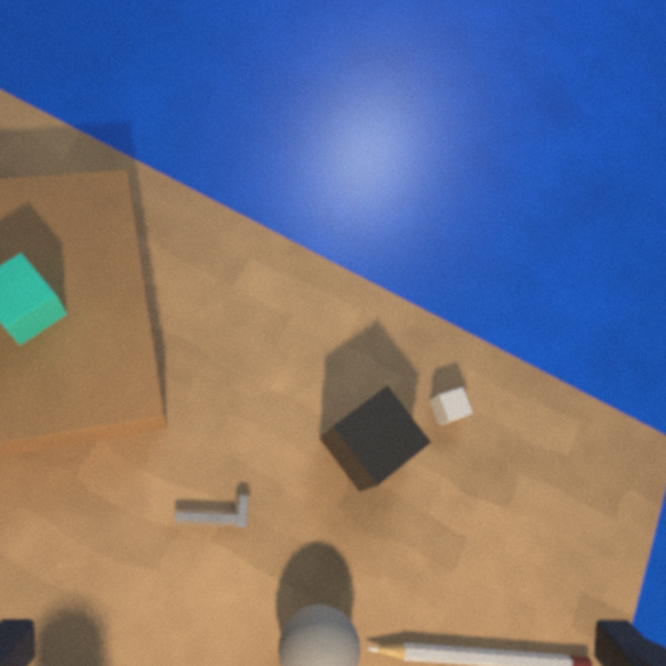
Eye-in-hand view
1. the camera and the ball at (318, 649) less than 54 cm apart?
Yes.
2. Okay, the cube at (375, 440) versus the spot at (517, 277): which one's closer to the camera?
The cube at (375, 440).
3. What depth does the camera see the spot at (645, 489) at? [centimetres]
Around 44.2 cm.
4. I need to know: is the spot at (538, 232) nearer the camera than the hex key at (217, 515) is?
No.
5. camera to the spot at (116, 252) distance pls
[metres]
Around 0.375 m.
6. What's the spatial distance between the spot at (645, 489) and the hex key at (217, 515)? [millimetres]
Around 303 mm.
